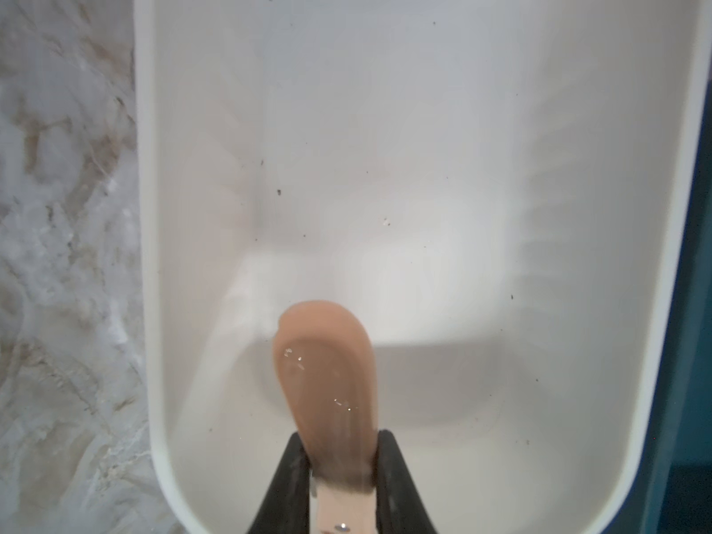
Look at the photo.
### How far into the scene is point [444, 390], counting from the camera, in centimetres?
about 15.8 centimetres

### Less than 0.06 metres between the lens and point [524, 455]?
no

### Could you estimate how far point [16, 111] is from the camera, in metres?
about 0.140 metres

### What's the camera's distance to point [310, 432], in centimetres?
about 8.3 centimetres

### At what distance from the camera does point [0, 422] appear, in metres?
about 0.151 metres

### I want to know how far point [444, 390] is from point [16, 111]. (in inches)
about 9.8 inches

